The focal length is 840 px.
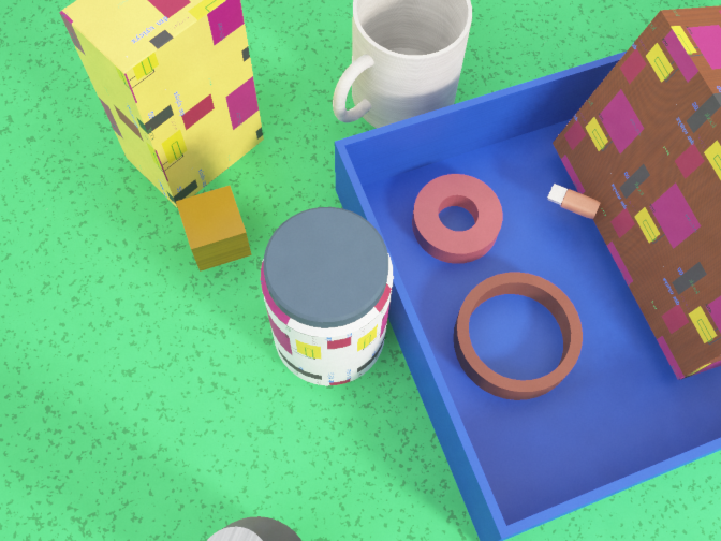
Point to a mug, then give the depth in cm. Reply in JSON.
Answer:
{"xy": [399, 75], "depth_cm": 63.8}

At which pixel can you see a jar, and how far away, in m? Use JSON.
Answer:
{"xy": [327, 294], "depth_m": 0.507}

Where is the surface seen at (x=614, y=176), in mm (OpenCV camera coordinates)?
(192, -71, 632)

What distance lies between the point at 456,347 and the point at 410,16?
281mm

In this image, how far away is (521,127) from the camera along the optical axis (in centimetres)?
70.0

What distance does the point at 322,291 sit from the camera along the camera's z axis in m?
0.508

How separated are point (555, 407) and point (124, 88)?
1.226 ft

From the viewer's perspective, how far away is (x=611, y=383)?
62.9cm

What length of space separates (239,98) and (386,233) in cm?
15.4

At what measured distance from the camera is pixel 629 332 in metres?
0.645

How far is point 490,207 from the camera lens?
66.4 cm

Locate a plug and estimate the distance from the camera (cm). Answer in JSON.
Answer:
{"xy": [574, 201], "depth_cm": 64.6}

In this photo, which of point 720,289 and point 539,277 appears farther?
point 539,277

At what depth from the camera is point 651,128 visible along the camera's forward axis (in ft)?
1.933

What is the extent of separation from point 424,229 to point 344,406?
0.149 meters

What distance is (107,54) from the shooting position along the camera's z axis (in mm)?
521

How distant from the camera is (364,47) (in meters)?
0.634

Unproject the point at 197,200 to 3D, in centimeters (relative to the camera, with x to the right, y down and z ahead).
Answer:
(-12.2, -5.3, 63.9)

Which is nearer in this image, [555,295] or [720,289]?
[720,289]

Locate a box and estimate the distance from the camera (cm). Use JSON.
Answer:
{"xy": [171, 84], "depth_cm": 55.9}
